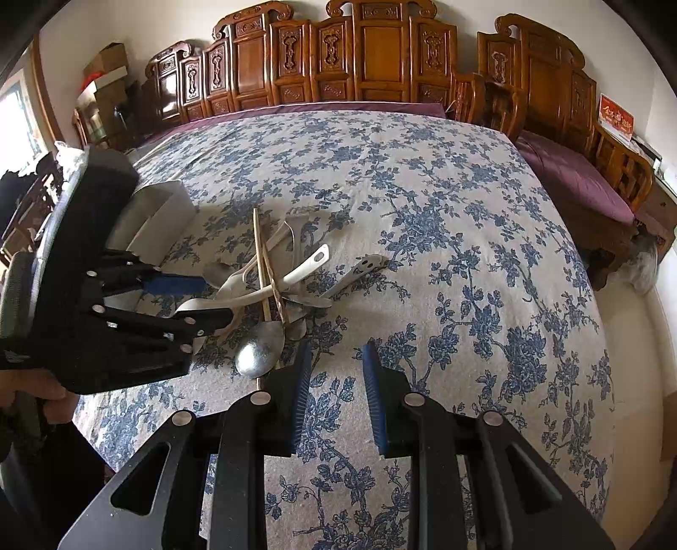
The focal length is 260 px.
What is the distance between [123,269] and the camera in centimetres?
14.4

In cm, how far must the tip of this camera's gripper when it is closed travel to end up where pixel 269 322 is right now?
9.1

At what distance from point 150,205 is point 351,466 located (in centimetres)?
44.5

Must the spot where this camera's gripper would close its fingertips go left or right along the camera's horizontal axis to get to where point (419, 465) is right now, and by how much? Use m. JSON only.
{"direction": "right", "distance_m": 0.020}

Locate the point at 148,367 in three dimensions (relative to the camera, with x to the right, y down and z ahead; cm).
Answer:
(-9.3, 4.0, 9.9)

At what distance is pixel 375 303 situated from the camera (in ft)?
0.718

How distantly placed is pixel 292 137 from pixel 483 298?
0.463 m

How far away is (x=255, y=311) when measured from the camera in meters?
0.223

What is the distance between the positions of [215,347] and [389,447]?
7.27 inches

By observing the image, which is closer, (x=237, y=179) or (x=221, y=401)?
(x=221, y=401)

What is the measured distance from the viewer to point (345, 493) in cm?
13.1

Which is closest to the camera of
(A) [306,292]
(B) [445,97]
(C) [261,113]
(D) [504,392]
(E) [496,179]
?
(D) [504,392]

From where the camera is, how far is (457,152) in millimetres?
390

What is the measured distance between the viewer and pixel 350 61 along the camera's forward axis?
89.1 cm

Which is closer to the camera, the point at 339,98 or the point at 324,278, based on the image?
the point at 324,278

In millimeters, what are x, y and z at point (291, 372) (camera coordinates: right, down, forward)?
(-17, 33, 95)

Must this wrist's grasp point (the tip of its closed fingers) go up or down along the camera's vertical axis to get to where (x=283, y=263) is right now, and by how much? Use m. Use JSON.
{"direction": "up", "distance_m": 0.058}

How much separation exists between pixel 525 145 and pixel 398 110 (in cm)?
52.0

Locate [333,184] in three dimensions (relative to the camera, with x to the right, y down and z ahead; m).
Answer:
(-0.005, -0.138, 0.336)

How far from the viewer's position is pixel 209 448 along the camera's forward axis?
0.204ft

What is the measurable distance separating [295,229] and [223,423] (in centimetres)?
23.9

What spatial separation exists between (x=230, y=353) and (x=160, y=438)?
0.152m

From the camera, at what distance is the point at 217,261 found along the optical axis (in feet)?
0.873

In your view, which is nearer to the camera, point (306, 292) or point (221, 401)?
point (221, 401)

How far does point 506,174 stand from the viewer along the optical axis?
34.7 centimetres

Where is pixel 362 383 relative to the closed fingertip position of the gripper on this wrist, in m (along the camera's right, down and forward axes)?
(0.018, 0.034, 0.050)

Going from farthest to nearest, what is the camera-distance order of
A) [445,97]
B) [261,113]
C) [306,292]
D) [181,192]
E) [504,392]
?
1. [261,113]
2. [445,97]
3. [181,192]
4. [306,292]
5. [504,392]
